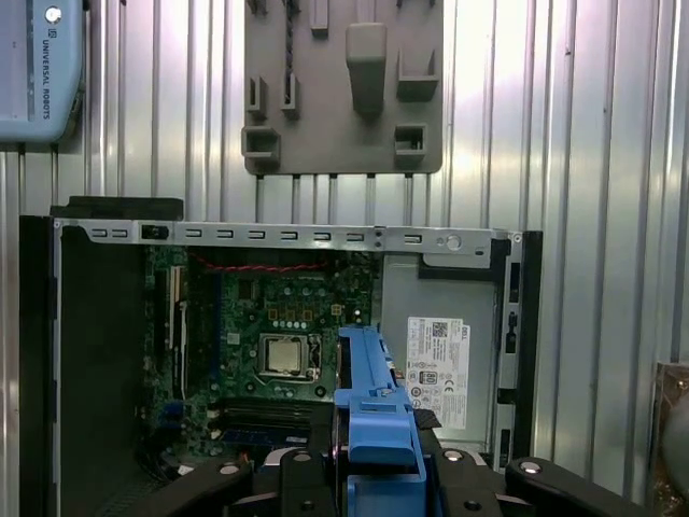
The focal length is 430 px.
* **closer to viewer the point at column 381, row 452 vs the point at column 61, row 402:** the point at column 381, row 452
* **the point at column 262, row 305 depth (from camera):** 17.6 in
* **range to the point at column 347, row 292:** 17.3 in
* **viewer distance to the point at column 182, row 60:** 18.2 in
